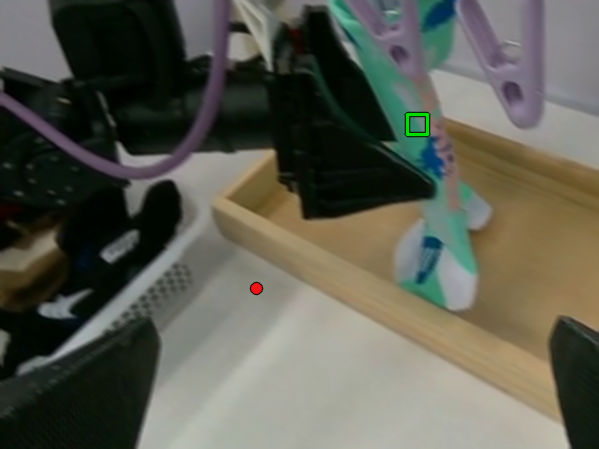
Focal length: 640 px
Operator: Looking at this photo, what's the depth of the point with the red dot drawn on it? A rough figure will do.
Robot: ~65 cm
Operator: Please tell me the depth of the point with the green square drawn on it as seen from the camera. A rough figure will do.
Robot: ~37 cm
